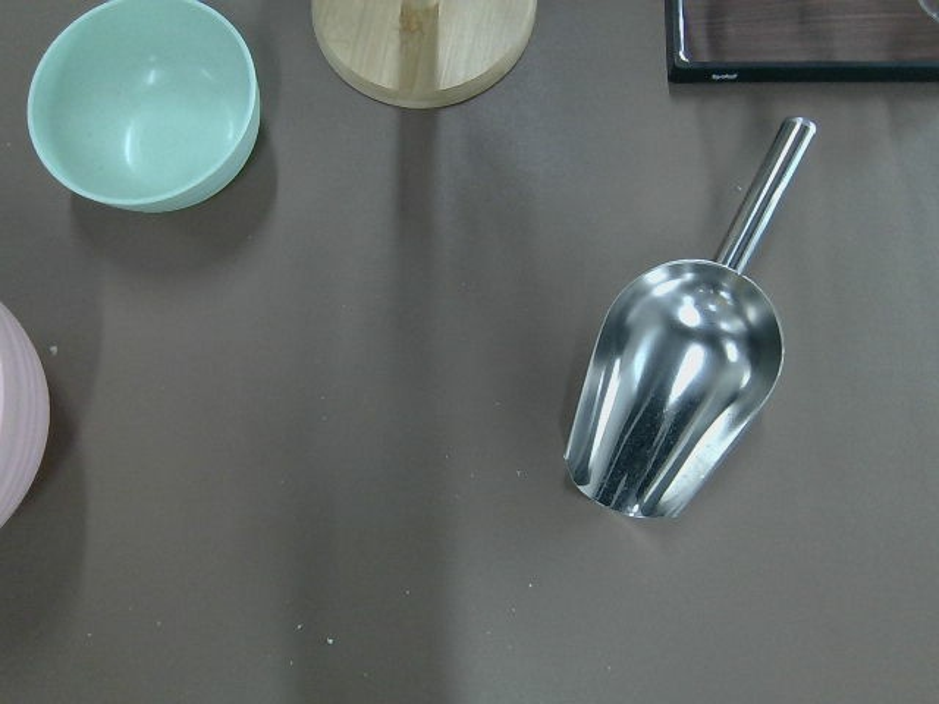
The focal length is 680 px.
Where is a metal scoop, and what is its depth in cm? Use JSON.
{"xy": [685, 363], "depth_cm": 37.1}
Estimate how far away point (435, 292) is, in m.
0.420
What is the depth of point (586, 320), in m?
0.413
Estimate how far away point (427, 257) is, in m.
0.424
